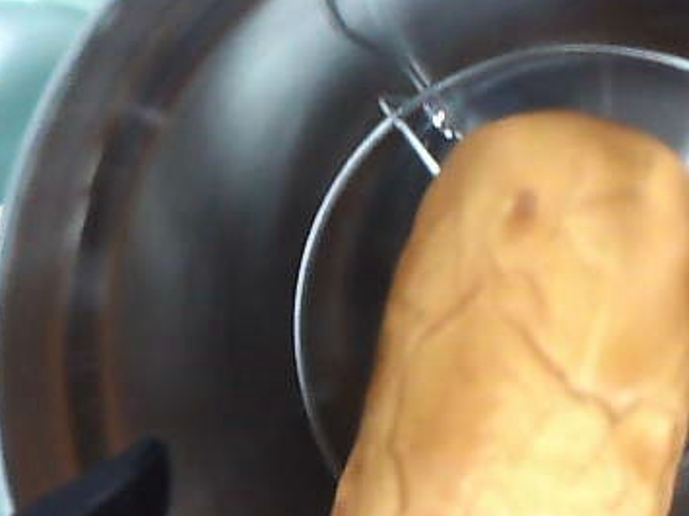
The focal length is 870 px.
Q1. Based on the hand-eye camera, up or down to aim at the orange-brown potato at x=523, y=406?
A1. up

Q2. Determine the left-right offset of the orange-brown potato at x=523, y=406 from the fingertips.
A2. right: 0.007 meters

